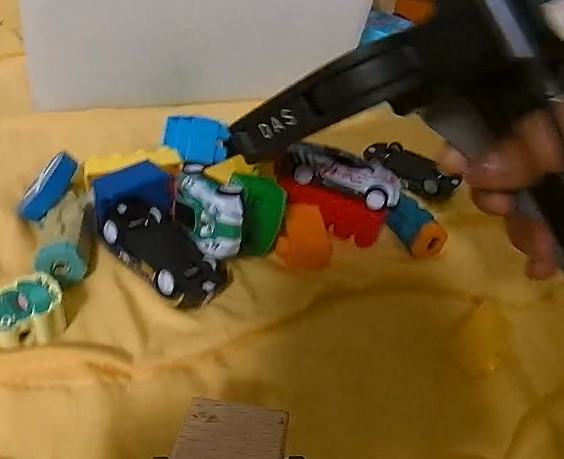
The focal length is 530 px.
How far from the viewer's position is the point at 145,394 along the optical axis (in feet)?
0.592

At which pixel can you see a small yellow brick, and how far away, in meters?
(487, 337), 0.221 meters

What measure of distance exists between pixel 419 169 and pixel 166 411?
8.88 inches

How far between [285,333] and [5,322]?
0.113 meters

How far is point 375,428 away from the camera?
0.187 meters

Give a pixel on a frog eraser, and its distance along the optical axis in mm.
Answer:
(25, 310), 184 mm

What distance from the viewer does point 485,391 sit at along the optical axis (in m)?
0.212

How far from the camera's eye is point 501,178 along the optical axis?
16.3 centimetres

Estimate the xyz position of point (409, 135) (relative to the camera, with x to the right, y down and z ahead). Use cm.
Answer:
(9.9, -7.6, 39.9)

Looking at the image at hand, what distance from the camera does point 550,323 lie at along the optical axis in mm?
254

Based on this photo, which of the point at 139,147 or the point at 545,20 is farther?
the point at 139,147

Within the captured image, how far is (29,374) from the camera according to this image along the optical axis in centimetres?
17.4

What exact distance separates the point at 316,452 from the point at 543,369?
0.129 meters

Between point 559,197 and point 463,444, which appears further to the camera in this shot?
point 463,444

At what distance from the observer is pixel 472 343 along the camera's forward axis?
217 mm

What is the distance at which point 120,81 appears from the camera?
1.119ft

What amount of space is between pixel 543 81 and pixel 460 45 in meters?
0.027

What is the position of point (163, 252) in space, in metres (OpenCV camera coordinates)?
(-0.051, 0.009, 0.223)

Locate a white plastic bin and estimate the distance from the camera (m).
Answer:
(186, 3), 0.318 m

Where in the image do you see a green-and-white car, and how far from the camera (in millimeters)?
[215,209], 221 millimeters

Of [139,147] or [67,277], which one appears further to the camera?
[139,147]

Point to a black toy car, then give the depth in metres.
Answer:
(161, 252), 0.223 metres
